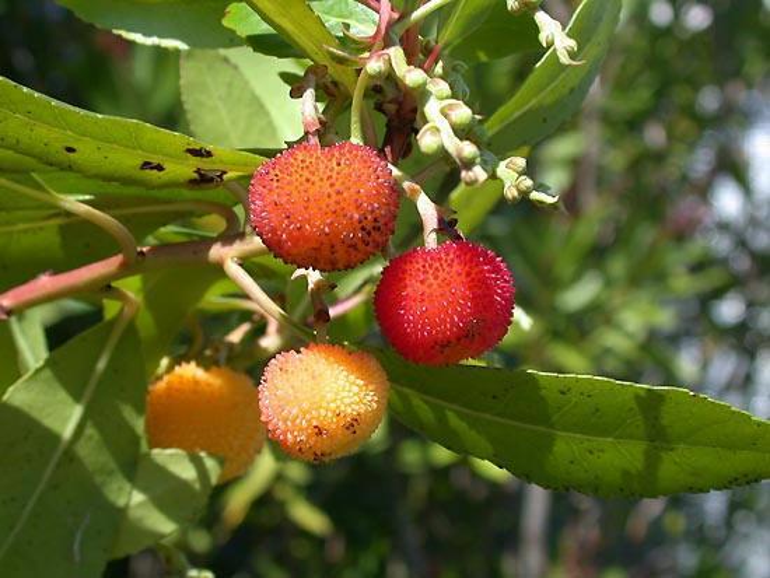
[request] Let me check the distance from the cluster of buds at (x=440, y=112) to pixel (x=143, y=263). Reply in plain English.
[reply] roughly 6.8 cm
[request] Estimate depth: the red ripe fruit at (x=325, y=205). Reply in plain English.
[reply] Maybe 25.8 cm.
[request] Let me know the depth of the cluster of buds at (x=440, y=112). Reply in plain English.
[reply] About 26.3 cm.
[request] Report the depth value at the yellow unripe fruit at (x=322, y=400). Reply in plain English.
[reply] That's 26.4 cm.
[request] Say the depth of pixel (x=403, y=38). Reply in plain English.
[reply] I'd estimate 28.4 cm.
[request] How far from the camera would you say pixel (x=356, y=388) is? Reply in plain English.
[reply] Estimated at 26.7 cm.
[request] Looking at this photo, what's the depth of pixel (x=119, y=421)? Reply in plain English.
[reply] Looks like 32.0 cm.
